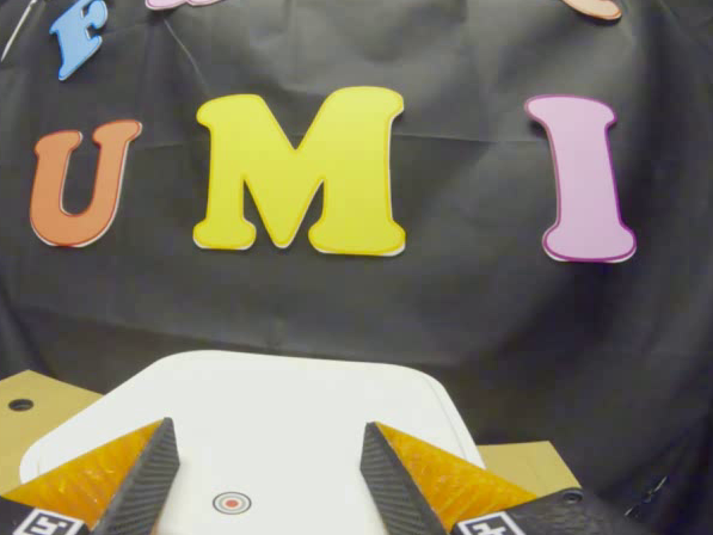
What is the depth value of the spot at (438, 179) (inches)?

22.1 inches.

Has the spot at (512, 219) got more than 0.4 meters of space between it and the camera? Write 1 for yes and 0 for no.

1

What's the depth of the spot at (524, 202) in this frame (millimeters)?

534 millimeters.

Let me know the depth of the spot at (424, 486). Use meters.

0.102 meters.

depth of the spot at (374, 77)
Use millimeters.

570 millimeters.

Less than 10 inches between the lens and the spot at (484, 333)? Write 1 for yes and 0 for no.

0

